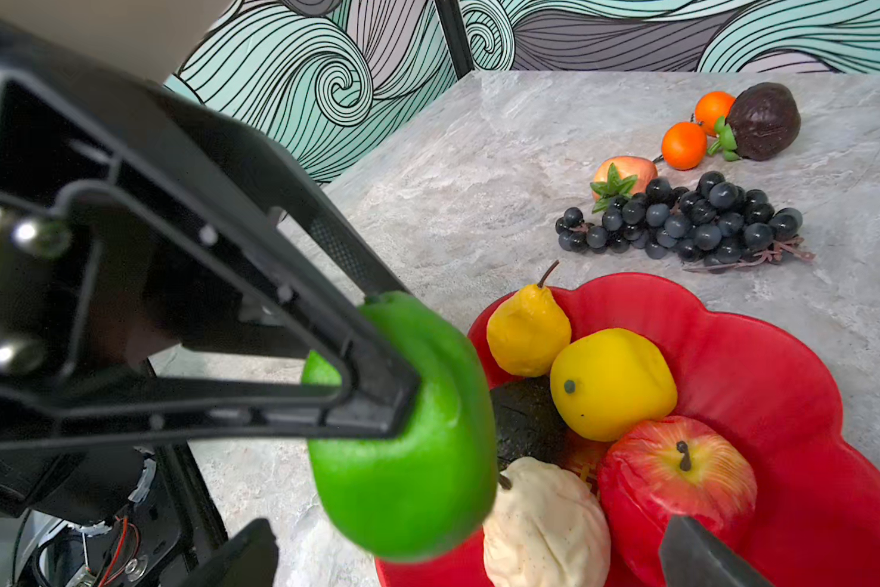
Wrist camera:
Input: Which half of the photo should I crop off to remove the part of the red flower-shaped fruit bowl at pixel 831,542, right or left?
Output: Right.
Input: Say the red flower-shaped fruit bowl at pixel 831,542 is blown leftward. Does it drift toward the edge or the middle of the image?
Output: The middle.
